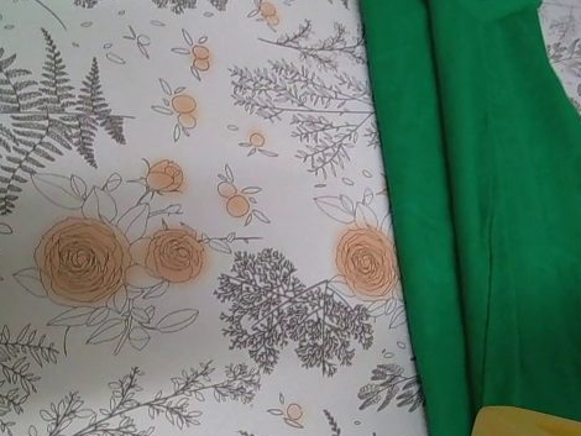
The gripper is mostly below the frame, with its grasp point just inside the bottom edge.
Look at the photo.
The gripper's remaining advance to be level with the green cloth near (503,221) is 0.203 m.
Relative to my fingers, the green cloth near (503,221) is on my right.
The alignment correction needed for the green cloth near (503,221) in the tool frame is 0.169 m to the right and 0.036 m down.
